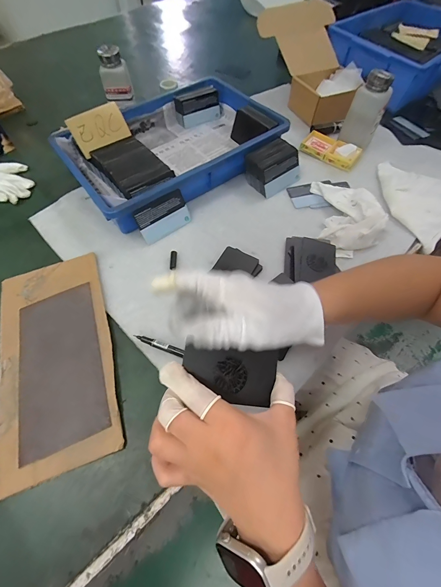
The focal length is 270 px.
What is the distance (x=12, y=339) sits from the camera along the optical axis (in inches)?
14.09

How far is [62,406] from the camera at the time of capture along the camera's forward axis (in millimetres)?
313

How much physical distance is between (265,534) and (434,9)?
1.226 meters

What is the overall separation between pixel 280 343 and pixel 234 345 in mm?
40

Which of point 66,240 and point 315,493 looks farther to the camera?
point 66,240

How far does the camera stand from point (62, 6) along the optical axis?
91.3 cm

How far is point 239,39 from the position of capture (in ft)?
2.906

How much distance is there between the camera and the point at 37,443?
0.297m

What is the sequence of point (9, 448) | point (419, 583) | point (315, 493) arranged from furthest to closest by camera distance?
point (315, 493), point (9, 448), point (419, 583)

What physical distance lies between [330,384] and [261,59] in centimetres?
86.2

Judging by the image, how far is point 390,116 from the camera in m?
0.623

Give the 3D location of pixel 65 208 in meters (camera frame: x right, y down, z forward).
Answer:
(-0.267, -0.147, 0.473)

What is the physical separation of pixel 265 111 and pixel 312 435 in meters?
0.580

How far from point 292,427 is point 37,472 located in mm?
269

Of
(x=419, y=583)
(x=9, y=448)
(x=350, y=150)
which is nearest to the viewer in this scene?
(x=419, y=583)

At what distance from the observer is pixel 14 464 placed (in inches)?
11.36

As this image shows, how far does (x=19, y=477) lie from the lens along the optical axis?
0.284 meters

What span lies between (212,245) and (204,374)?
24.6 centimetres

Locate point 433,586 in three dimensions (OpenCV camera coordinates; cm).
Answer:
(12.9, 17.8, 16.7)

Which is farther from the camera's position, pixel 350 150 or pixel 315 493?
pixel 350 150

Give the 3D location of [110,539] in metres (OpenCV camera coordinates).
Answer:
(-0.105, 0.237, 0.263)

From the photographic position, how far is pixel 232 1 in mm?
883

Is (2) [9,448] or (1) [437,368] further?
(2) [9,448]
